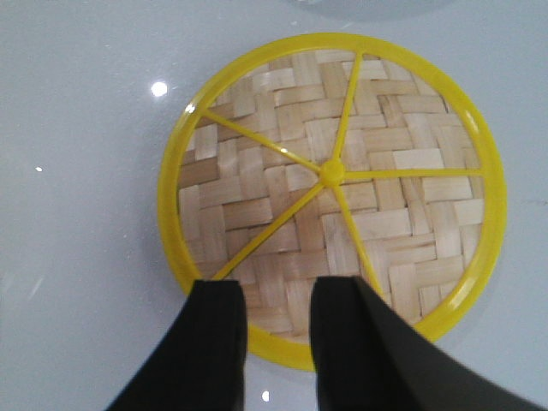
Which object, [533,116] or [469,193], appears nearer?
[469,193]

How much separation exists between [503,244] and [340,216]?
0.119m

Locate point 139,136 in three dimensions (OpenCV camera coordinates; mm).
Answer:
(-94, -42, 302)

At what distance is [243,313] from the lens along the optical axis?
10.0cm

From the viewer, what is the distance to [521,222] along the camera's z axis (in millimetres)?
283

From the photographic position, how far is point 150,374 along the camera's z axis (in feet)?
0.249

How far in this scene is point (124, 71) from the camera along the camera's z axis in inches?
12.38

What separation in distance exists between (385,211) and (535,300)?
11.9cm

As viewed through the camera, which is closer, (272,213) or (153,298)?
(272,213)

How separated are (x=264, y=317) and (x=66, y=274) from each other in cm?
13.7

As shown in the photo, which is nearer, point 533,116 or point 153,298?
point 153,298

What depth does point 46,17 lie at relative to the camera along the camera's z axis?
1.071 feet

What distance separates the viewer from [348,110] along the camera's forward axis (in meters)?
0.267

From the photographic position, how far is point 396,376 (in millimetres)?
73

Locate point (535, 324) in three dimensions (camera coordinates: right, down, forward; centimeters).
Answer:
(16.7, 8.2, 26.8)

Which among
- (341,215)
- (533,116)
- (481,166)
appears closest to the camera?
(341,215)

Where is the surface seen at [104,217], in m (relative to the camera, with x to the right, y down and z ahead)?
(-0.113, 0.015, 0.289)

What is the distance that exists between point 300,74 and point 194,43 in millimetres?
92

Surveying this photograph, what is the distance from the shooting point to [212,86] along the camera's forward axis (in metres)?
0.287

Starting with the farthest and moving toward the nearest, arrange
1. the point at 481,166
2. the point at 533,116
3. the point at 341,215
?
the point at 533,116
the point at 481,166
the point at 341,215

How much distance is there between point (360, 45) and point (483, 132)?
0.100 metres

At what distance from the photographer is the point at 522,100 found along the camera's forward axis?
11.91 inches

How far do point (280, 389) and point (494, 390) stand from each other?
0.708 feet
